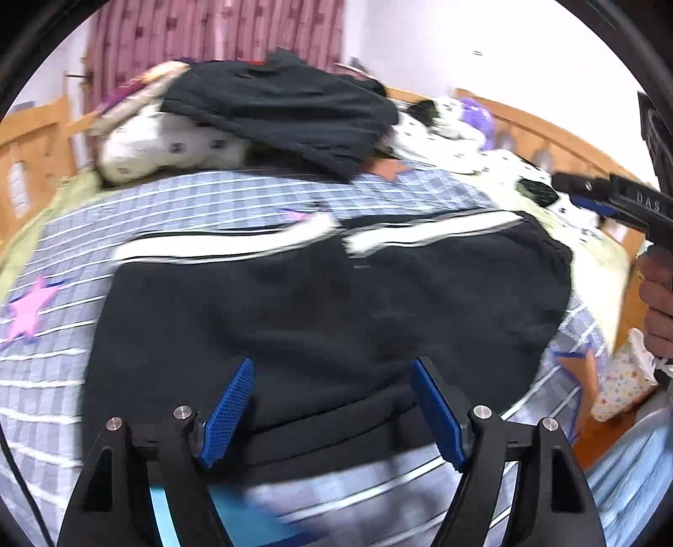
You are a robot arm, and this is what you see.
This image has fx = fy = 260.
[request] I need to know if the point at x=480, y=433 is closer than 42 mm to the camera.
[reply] No.
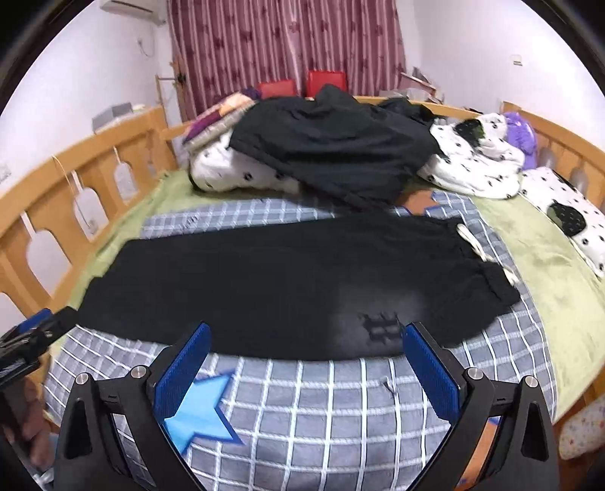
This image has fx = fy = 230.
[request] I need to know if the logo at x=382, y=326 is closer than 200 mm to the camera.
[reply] No.
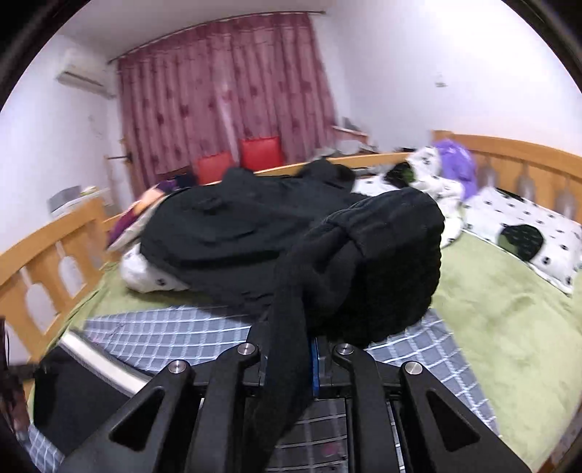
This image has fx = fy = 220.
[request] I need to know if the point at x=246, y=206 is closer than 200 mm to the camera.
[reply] No.
